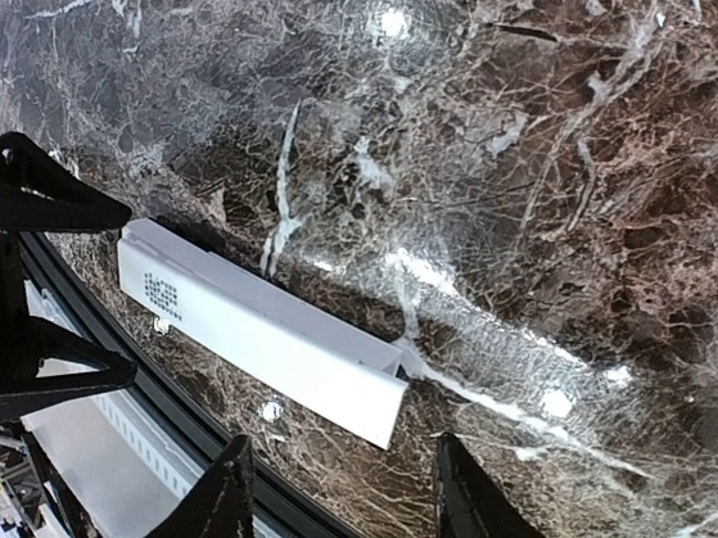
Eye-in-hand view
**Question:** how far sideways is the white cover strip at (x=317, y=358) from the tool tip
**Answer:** left by 0.8 cm

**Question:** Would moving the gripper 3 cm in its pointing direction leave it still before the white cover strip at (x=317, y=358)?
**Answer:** yep

